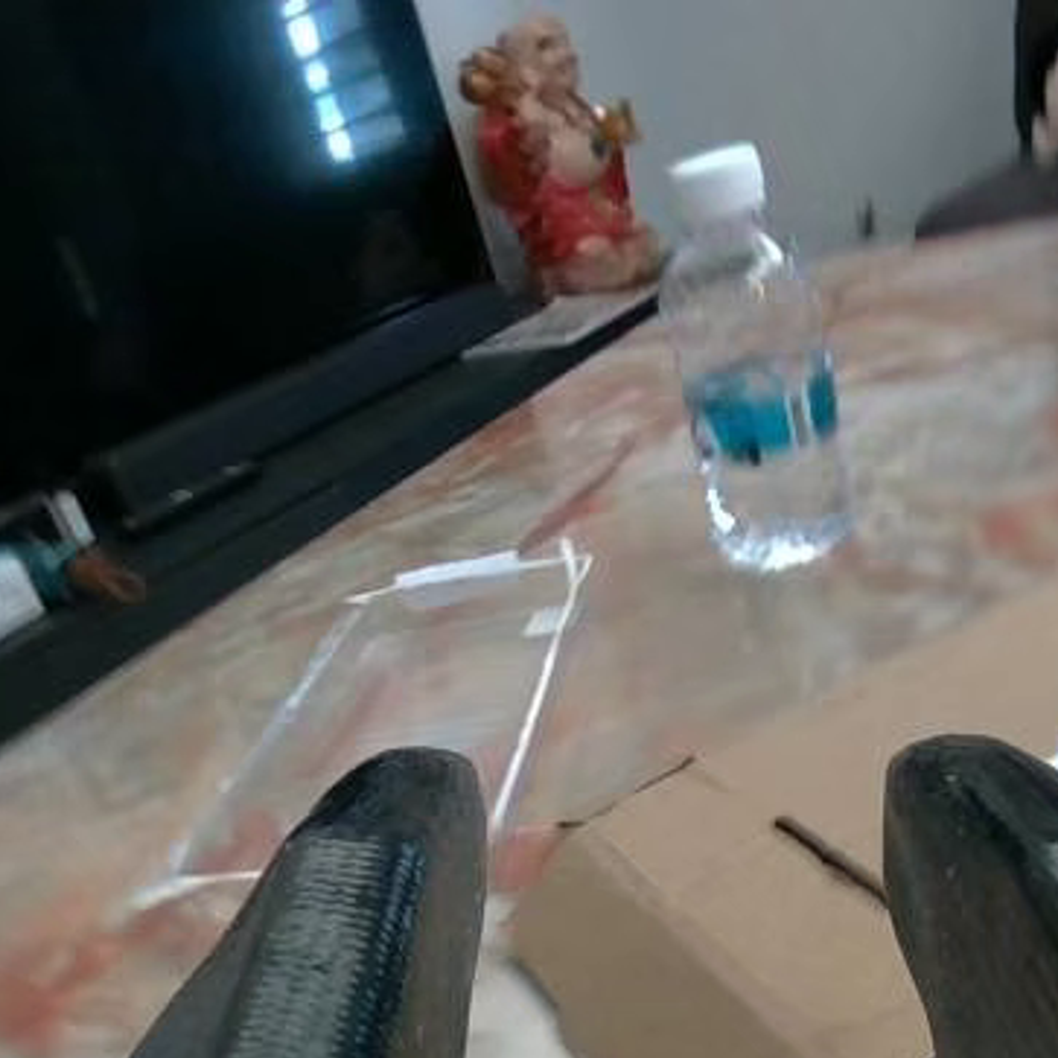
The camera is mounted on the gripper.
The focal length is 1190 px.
(1) Width across the bottle, please. (Unit: centimeters) A rough figure will do. Return JSON.
Solution: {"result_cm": 5}
(2) how big is the bottle lengthwise
(Unit: centimeters) A rough figure will do. Return JSON.
Solution: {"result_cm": 14}
(3) Which of the two, the cardboard @ (721, 974) or the bottle, is further from the camera? Return JSON.
Solution: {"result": "bottle"}
(4) Work out how far the bottle @ (741, 307) is from the cardboard @ (721, 974). (Unit: centimeters) A rough figure will do. Return JSON.
Solution: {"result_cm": 24}
